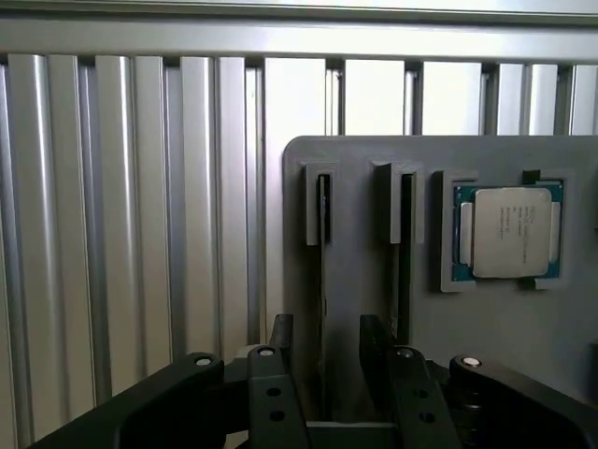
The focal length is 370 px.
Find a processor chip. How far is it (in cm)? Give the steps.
Pixel: (514, 219)
Opposite edges: (512, 187), (512, 277)
Size in the image = 277 − 187 = 90 px
Actual size ≈ 4.2 cm
Depth = focal length × actual size ÷ size in the image = 370 × 4.2 ÷ 90 = 17.3 cm
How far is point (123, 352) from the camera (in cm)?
18.7
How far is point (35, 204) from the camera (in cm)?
17.9
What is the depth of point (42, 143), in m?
0.178
